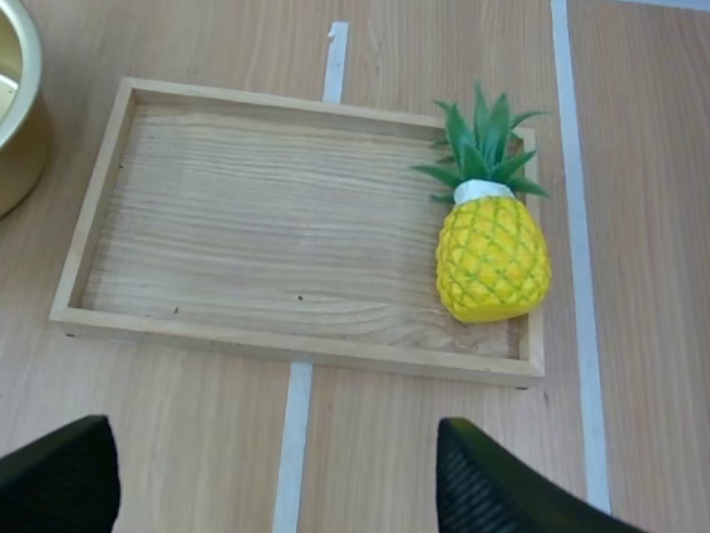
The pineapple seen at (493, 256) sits 283 mm from the camera.
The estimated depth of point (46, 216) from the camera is 340 mm.
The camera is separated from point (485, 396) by 322 mm.
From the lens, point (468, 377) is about 316 mm away.
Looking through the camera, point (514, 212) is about 296 mm away.
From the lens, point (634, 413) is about 326 mm away.
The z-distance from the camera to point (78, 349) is 311 mm.
